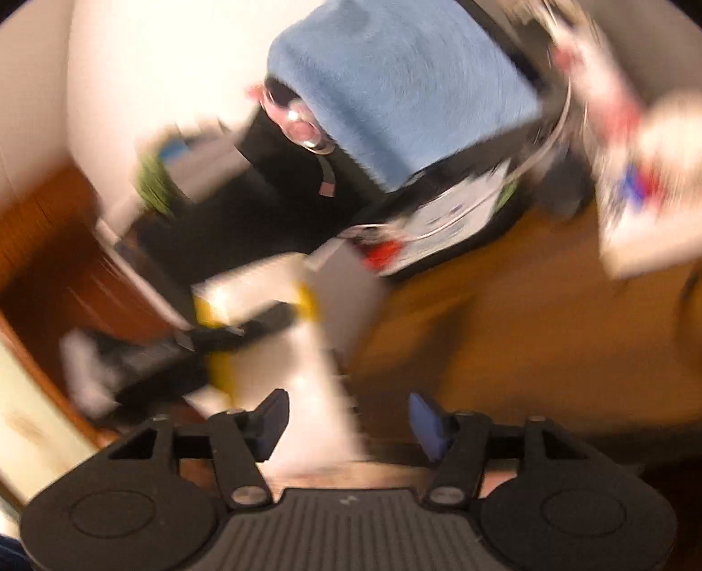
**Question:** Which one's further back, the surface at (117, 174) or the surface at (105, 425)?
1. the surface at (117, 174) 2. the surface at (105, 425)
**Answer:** 1

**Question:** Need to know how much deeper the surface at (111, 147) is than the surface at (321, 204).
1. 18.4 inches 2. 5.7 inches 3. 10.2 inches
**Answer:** 1

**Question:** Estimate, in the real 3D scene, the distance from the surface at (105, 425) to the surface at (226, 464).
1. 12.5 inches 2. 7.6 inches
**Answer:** 2

